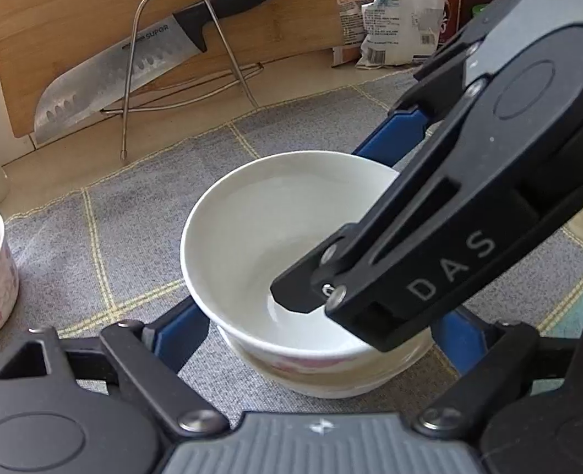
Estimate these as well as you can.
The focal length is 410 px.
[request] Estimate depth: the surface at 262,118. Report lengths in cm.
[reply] approx. 39.5 centimeters
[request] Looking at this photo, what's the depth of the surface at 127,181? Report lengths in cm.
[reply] approx. 33.3 centimeters
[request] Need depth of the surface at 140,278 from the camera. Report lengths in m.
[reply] approx. 0.265 meters
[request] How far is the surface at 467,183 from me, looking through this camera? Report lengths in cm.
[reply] approx. 7.1 centimeters
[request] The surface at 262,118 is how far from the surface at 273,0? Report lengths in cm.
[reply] approx. 12.2 centimeters
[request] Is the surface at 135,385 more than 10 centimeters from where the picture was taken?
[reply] nope
